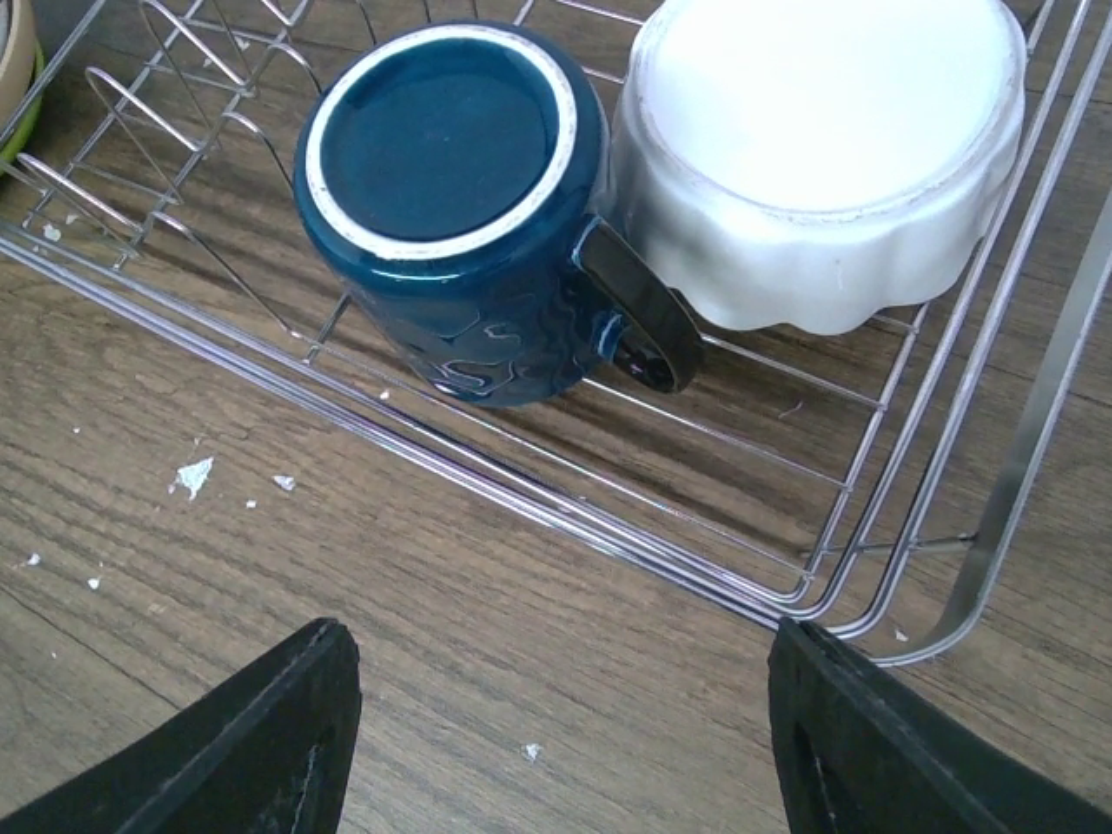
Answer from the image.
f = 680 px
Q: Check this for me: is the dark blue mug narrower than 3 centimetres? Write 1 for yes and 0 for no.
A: 0
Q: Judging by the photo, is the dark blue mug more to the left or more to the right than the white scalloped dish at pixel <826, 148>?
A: left
